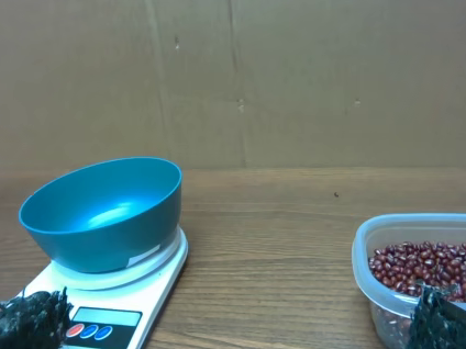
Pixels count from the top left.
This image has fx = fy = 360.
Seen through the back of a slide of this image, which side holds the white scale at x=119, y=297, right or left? right
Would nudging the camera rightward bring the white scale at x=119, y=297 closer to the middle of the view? no
